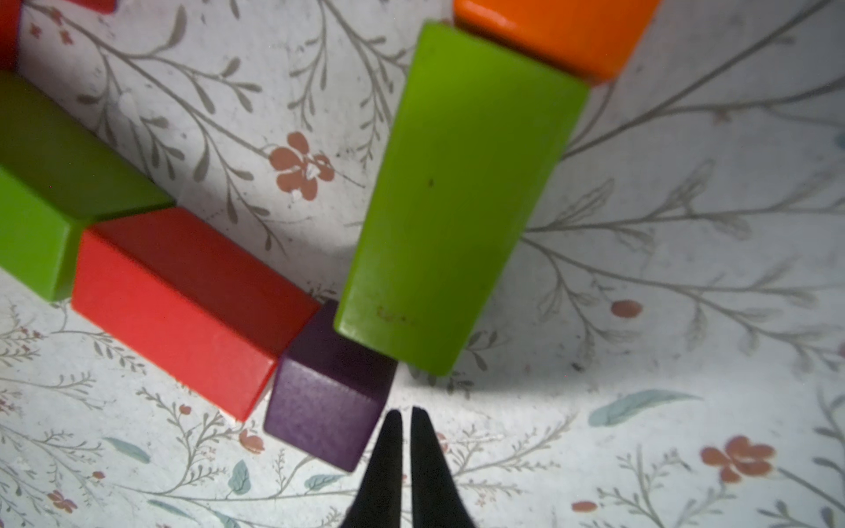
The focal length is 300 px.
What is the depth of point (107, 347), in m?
0.128
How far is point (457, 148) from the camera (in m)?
0.053
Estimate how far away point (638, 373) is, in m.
0.092
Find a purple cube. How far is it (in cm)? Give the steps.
Position in the image: (320, 410)
Endpoints: (280, 357), (383, 407)
Size in pixels = √((383 - 280)² + (407 - 357)²) = 114 px
Real size ≈ 2.9 cm
Distance from the camera = focal length · real size / size in pixels = 300 · 2.9 / 114 = 7.6 cm
